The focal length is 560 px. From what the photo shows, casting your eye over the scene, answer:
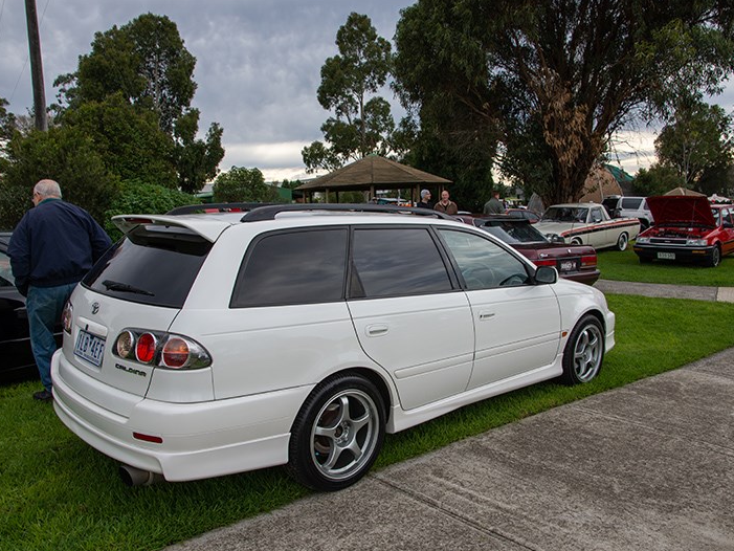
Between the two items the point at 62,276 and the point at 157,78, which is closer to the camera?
the point at 62,276

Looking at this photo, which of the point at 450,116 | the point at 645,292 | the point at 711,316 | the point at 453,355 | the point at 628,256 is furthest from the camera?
the point at 450,116

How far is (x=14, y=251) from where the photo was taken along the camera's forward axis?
4228 mm

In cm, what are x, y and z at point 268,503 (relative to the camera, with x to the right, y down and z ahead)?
(-53, 123, 304)

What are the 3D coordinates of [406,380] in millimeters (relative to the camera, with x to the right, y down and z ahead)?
(245, 647, 3440)

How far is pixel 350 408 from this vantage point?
332 cm

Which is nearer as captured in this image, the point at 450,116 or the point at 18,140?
the point at 18,140

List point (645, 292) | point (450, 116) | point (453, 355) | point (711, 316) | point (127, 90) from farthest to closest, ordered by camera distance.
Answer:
point (127, 90), point (450, 116), point (645, 292), point (711, 316), point (453, 355)

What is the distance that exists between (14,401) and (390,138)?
4205 cm

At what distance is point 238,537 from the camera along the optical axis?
2.73 m

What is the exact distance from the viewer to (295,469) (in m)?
3.00

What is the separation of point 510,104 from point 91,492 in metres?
20.3

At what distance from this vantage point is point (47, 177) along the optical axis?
10828 mm

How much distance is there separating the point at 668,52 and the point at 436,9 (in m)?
7.00

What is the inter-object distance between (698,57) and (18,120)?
1981 inches

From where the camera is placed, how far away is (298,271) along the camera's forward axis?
312 cm

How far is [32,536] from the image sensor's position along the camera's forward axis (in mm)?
2706

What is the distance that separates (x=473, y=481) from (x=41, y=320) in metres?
3.46

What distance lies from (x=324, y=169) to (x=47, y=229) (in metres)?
43.2

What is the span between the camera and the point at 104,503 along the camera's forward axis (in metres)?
3.00

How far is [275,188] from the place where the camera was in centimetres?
3105

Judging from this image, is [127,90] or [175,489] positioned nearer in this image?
[175,489]

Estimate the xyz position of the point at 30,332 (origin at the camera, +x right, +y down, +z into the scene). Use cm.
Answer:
(-266, 45, 446)
